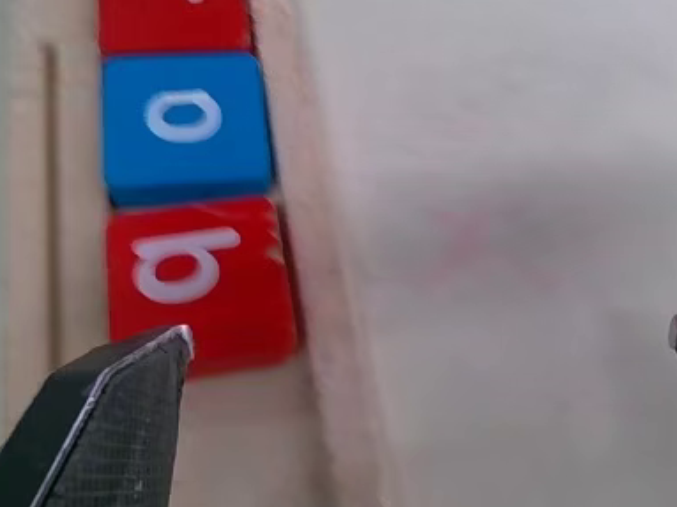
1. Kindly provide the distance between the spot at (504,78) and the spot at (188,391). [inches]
~3.7in
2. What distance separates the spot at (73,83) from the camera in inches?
~5.6in
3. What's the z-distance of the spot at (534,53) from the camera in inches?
~6.1in
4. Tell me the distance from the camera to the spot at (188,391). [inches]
~4.6in
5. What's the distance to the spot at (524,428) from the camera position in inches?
~4.5in
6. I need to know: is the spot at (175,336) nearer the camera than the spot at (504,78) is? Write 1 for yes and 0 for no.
1
